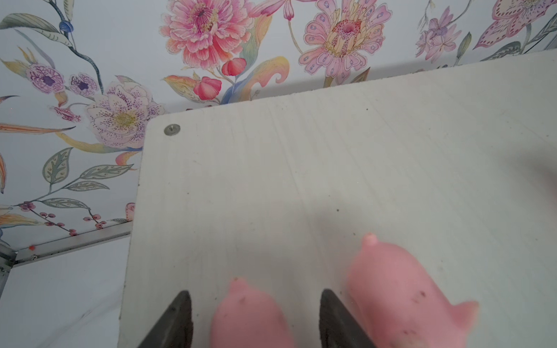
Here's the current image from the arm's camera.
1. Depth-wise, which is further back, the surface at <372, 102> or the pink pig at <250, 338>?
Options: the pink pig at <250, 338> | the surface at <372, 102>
the surface at <372, 102>
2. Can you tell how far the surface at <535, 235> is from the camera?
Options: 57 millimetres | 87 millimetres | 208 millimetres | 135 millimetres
135 millimetres
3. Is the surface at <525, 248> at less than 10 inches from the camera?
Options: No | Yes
Yes
